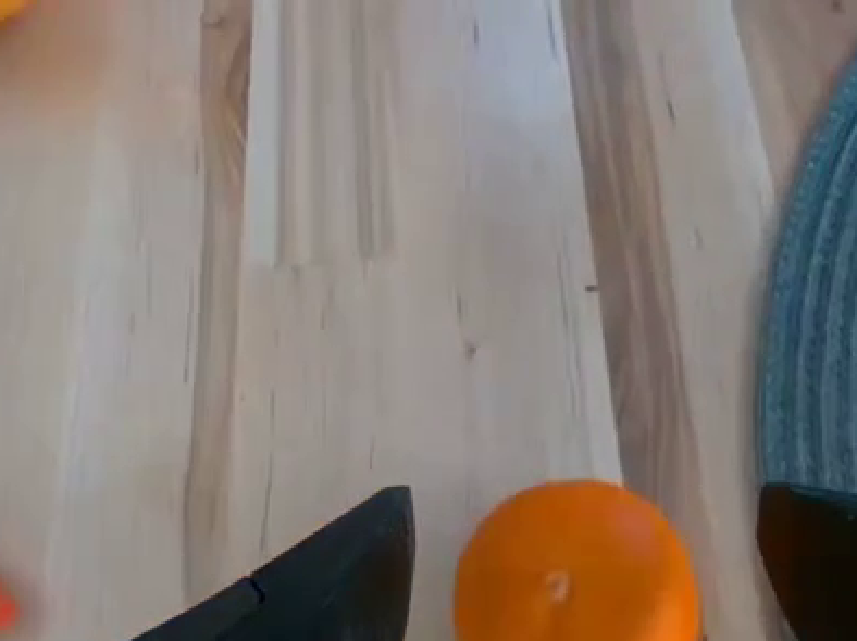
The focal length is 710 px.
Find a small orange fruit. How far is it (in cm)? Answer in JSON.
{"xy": [575, 605], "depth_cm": 11.4}
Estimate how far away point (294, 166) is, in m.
0.19
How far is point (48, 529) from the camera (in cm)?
16.2
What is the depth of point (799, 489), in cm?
10.0
